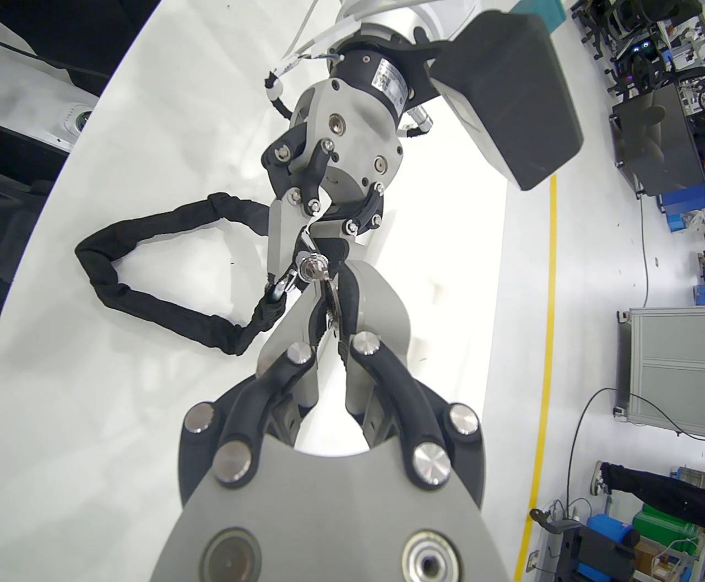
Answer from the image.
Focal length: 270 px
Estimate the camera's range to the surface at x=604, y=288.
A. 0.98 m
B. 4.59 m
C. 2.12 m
C
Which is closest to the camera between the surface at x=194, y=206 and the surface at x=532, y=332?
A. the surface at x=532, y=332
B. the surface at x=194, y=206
B
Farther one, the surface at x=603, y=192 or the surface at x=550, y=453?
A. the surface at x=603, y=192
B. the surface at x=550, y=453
A
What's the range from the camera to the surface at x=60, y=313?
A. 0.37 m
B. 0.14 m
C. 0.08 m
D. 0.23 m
D
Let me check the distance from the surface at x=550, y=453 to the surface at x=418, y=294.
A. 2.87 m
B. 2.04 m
B
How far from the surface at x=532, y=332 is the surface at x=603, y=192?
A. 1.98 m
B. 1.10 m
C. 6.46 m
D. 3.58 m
A
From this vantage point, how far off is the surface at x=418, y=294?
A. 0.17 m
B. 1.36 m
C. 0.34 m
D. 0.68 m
C
